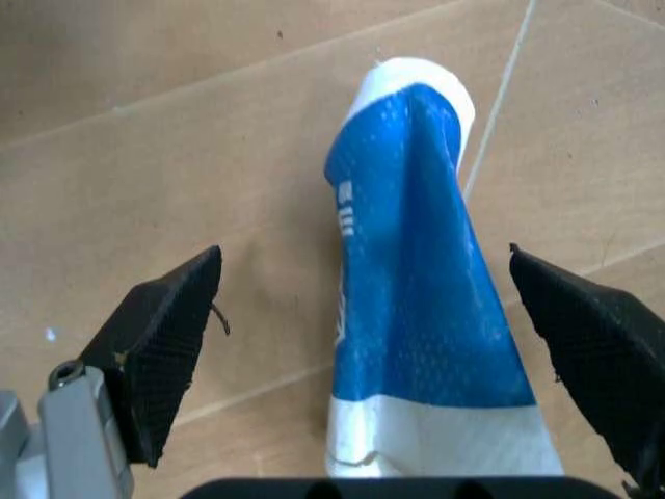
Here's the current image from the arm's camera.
Operator: Distance of point (484, 40) relative to the crushed blue can seen at (416, 291)? Use cm. Use a full sentence.
Robot: The 3D distance between the crushed blue can seen at (416, 291) and point (484, 40) comes to 15 centimetres.
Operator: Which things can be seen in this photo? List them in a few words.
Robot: Gripper fingers, crumpled blue and white item, tan surface
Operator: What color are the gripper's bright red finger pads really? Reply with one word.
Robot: Black
Operator: Which of point (594, 31) or the crushed blue can seen at (416, 291) is the shorter distance from the camera? Use a full sentence.
Robot: From the camera's viewpoint, the closer of point (594, 31) and the crushed blue can seen at (416, 291) is the crushed blue can seen at (416, 291).
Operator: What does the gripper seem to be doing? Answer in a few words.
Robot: Reaching to pick up an item
